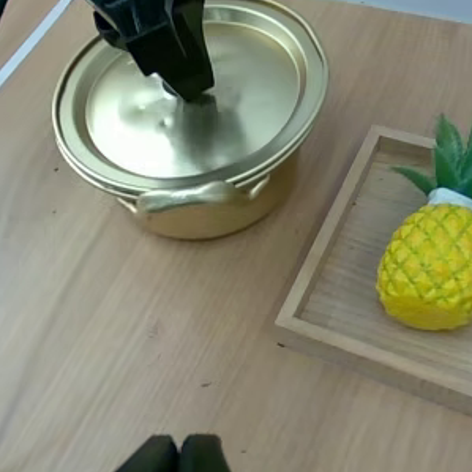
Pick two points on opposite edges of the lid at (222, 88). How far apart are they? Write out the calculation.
Real size ≈ 16.7 cm
Endpoints: (64, 153), (320, 49)
Size in pixels = √((320 − 64)² + (153 − 49)²) = 276 px
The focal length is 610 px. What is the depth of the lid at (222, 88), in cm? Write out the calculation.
Depth = focal length × real size / size in pixels = 610 × 16.7 / 276 = 36.9 cm
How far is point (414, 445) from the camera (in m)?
0.325
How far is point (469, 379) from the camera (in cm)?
33.0
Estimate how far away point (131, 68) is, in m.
0.390
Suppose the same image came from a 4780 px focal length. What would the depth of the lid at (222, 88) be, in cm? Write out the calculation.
Depth = focal length × real size / size in pixels = 4780 × 16.7 / 276 = 289.2 cm
